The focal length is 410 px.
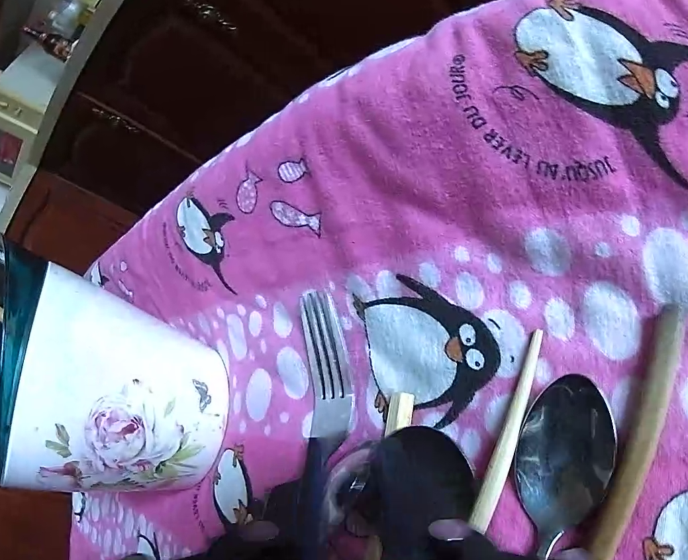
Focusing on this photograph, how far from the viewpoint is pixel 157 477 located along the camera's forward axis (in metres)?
0.173

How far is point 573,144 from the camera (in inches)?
3.79

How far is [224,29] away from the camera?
672mm

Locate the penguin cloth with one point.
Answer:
(637, 210)

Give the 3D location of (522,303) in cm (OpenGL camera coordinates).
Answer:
(5.3, -0.6, -11.4)

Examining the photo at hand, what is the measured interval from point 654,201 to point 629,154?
14 millimetres

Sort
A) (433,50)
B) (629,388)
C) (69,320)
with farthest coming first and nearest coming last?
(69,320), (433,50), (629,388)

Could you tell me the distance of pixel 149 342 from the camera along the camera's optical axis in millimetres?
179

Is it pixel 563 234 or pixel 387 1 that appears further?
pixel 387 1

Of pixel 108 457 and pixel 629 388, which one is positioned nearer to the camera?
pixel 629 388

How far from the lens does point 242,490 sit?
0.543 ft

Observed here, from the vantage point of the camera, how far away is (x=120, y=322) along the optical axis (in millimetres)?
171

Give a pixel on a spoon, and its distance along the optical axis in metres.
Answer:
[428,475], 0.103 metres

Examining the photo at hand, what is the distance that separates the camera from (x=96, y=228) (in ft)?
3.682

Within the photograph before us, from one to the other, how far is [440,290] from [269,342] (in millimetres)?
91

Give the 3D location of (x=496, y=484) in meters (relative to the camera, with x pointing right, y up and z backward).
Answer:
(0.043, -0.055, -0.097)

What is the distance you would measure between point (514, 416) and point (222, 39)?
0.843 metres

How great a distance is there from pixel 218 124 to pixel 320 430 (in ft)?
3.047

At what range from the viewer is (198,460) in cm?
18.7
